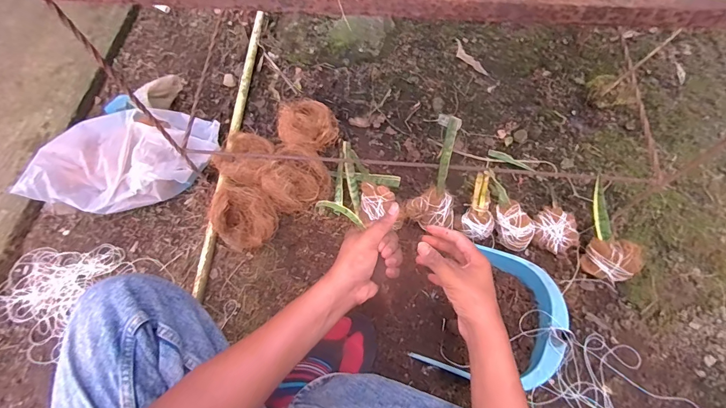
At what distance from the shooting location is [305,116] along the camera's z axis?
0.81 m

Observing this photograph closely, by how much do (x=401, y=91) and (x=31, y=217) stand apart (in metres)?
0.86

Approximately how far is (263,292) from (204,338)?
23.3 centimetres

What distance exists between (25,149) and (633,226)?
1359 mm

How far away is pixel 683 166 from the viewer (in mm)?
875

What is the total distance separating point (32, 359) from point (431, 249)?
0.76 m

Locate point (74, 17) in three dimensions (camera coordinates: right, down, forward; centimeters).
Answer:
(-76.3, -49.4, 98.2)

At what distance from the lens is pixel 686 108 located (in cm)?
94.4

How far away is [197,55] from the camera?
39.80 inches

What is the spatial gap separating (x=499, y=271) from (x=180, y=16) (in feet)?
3.62

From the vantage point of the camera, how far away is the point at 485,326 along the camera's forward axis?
17.04 inches

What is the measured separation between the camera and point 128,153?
76.9cm

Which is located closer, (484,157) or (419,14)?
(419,14)

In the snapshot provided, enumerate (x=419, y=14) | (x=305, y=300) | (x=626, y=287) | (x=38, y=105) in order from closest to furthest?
(x=419, y=14), (x=305, y=300), (x=626, y=287), (x=38, y=105)

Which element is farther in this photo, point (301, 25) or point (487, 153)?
point (301, 25)

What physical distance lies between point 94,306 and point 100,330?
3.3cm

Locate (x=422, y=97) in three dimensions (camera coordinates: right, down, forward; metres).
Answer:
(0.150, -0.268, 0.938)

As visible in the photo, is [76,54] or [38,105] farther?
[76,54]

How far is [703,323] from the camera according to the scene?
747 mm

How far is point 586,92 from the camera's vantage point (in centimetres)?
93.8

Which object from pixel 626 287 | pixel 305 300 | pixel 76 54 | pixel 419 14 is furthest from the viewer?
pixel 76 54

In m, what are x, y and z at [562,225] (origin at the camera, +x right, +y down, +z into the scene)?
(0.400, 0.043, 0.749)

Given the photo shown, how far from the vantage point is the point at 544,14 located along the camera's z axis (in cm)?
38.6
